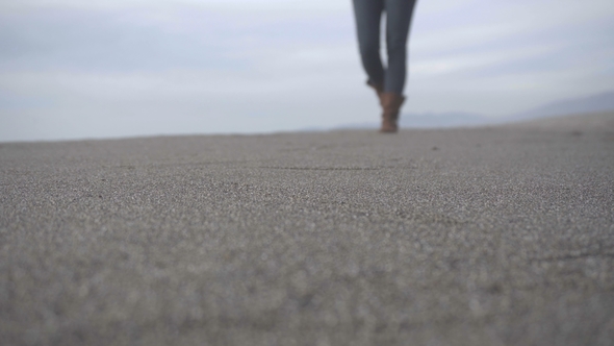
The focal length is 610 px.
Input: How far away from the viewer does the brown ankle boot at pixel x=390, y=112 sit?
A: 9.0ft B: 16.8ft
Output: A
